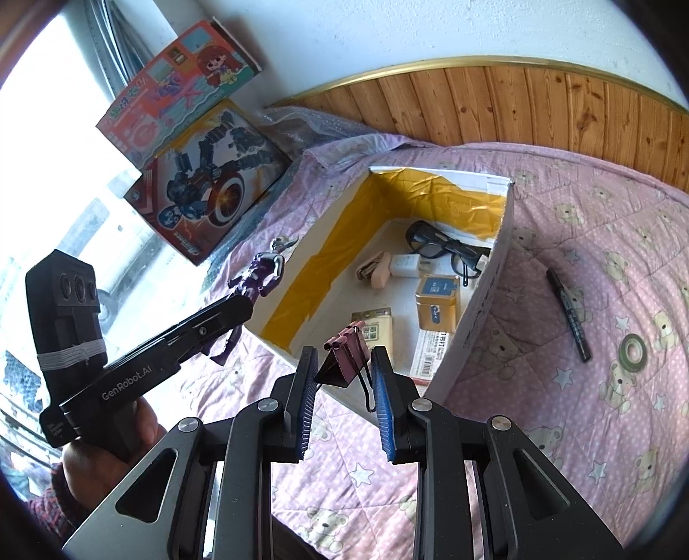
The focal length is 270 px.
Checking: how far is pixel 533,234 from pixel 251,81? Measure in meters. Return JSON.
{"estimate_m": 0.942}
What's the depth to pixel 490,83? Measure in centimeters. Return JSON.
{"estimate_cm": 37.4}
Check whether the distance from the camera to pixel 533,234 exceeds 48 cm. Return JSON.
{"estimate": false}
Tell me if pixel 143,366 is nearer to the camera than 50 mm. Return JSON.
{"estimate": false}
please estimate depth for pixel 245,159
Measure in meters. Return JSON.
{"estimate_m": 0.703}
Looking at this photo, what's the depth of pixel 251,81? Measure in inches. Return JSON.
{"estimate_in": 26.7}
